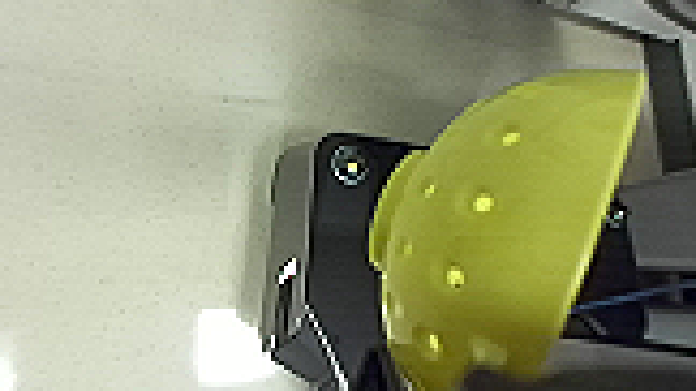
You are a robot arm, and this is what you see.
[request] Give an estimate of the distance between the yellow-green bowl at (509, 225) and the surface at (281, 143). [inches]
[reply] approx 30.9 in
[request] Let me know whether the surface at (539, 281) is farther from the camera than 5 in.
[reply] no
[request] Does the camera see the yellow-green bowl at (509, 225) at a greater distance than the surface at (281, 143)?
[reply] no
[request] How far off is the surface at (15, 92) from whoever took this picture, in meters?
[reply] It's about 0.710 m away.
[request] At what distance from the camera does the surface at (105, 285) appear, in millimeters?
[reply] That's 709 mm.
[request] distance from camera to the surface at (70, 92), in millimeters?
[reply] Depth: 738 mm.
